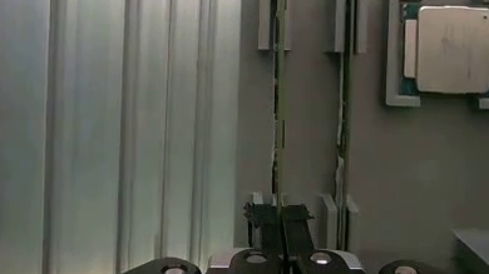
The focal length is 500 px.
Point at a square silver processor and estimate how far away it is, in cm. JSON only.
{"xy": [454, 34], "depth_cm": 24.3}
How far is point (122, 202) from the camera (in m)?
0.26
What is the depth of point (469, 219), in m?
0.26
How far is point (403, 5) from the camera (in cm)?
24.6
